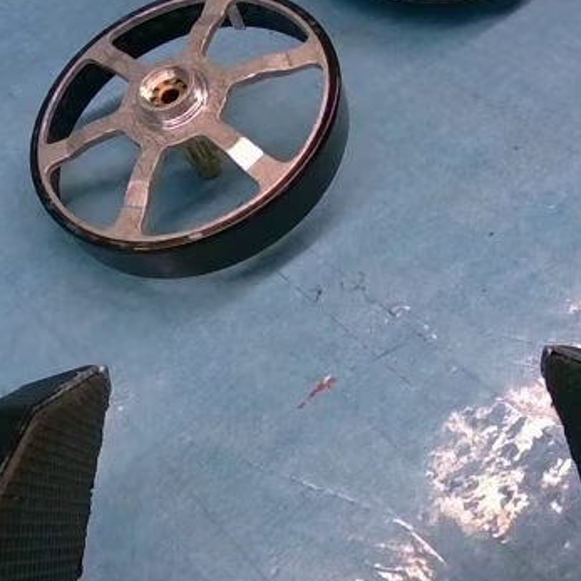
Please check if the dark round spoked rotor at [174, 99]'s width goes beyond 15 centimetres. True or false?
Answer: false
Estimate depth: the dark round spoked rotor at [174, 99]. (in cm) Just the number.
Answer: 16
